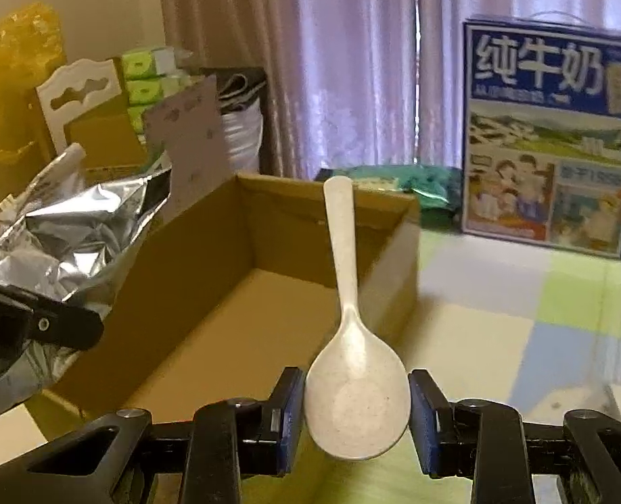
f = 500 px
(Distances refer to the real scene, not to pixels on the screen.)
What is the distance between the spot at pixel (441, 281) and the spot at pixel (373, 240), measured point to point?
Approximately 11.3 centimetres.
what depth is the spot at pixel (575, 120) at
Approximately 50.2 centimetres.
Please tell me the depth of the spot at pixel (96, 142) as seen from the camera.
Approximately 116.3 centimetres.
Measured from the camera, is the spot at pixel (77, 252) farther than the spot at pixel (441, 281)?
No.
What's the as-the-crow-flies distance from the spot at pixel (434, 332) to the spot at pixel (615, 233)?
Approximately 27.3 centimetres.
